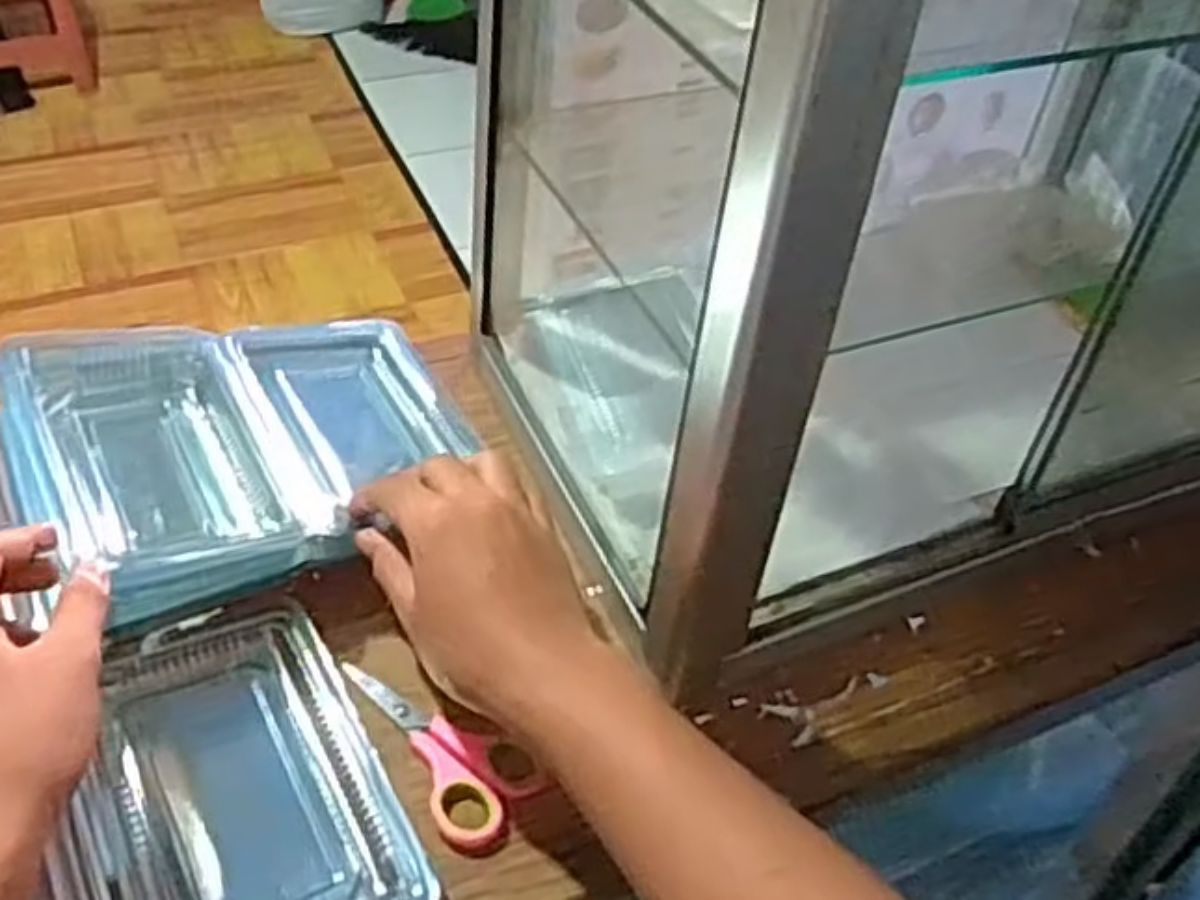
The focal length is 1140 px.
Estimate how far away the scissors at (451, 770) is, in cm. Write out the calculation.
Edge pixels: (341, 662), (529, 796)
True size across the line of sight ≈ 11.4 cm
Size in pixels = √((529 - 341)² + (796 - 662)²) = 231 px
Depth = focal length · true size / size in pixels = 1140 · 11.4 / 231 = 56.3 cm
